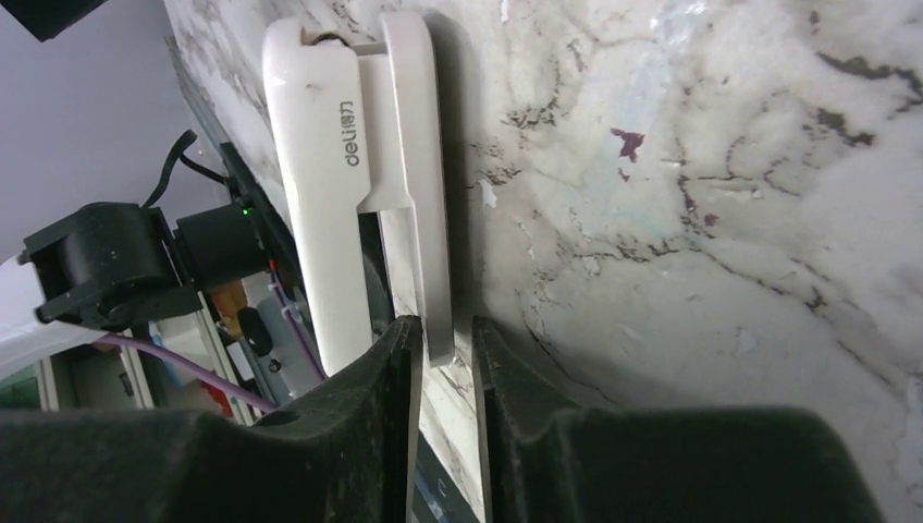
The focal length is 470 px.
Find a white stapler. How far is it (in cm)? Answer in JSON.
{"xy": [351, 93], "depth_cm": 10.4}
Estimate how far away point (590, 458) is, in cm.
3.4
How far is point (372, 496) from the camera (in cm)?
8.4
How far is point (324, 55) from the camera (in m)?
0.100
